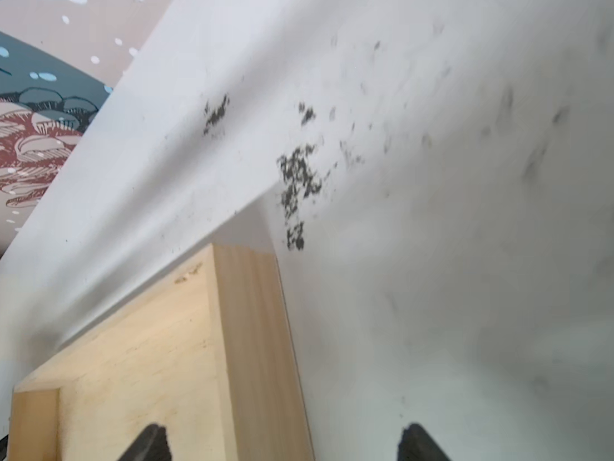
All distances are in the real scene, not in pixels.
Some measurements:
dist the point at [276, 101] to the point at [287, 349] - 11.8 centimetres.
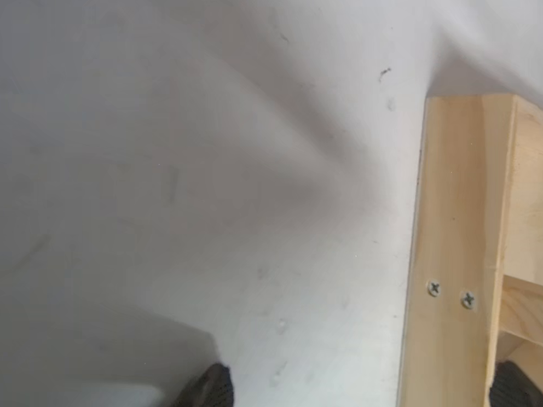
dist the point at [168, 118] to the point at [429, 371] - 13.0 centimetres.
